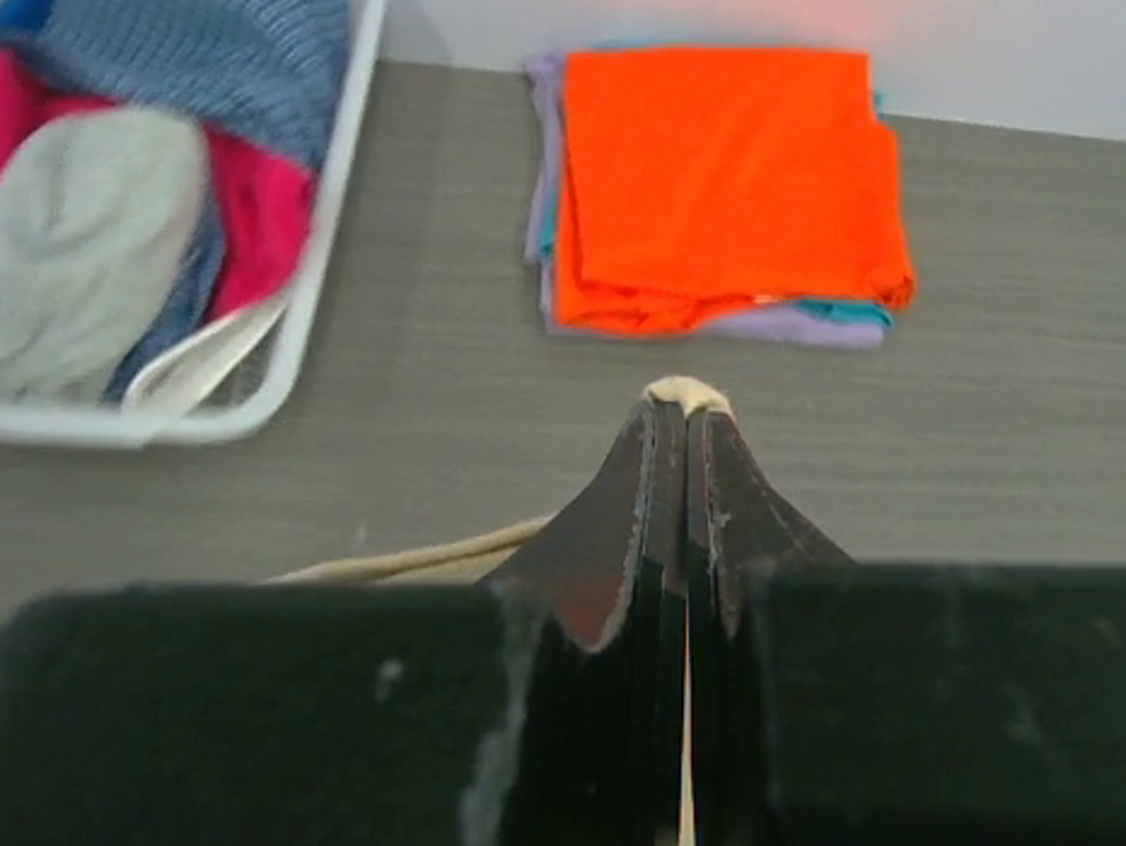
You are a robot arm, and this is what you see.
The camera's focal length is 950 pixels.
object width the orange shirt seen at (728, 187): 25.5 centimetres
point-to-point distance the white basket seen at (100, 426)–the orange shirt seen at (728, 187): 38.9 centimetres
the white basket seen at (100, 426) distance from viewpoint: 45.4 centimetres
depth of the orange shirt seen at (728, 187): 64.6 centimetres
